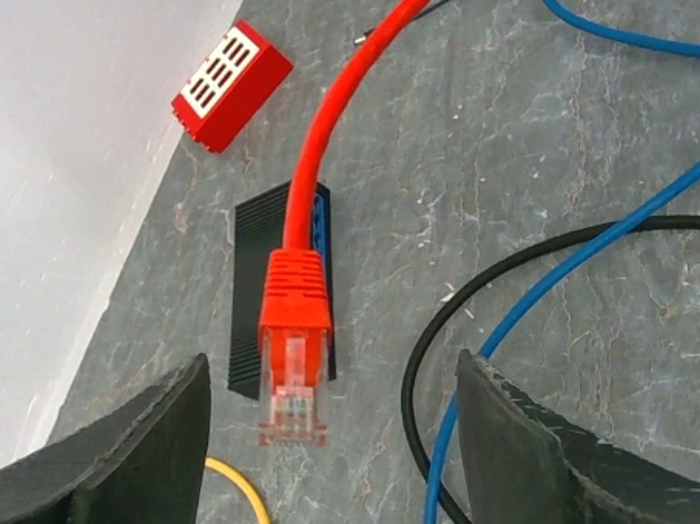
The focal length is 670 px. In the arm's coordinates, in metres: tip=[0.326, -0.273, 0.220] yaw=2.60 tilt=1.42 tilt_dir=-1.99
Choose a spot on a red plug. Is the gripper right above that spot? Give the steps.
Red plug: at (298, 355)
Going straight down, the gripper lands at: (623, 506)
Offset right in the picture ≈ 0.011 m, ignoring height (the point only appears left of the landing spot because of the viewpoint)
Offset up in the picture ≈ -0.007 m, ignoring height (the point only appears above the landing spot because of the viewpoint)
Picture right, in the arm's axes = (cos(yaw), sin(yaw)) = (cos(2.60), sin(2.60)) = (-0.857, 0.516)
Picture up, in the arm's axes = (-sin(yaw), cos(yaw)) = (-0.516, -0.857)
Move = offset right * picture right + offset up * picture up = 0.011 * (-0.857, 0.516) + (-0.007) * (-0.516, -0.857) = (-0.006, 0.012) m
Target = tip + move = (0.326, -0.273) + (-0.006, 0.012) = (0.320, -0.261) m
Length of the move = sqrt((-0.006)^2 + 0.012^2) = 0.013 m
Lined up (within 0.02 m)? 0.013 < 0.02, so yes
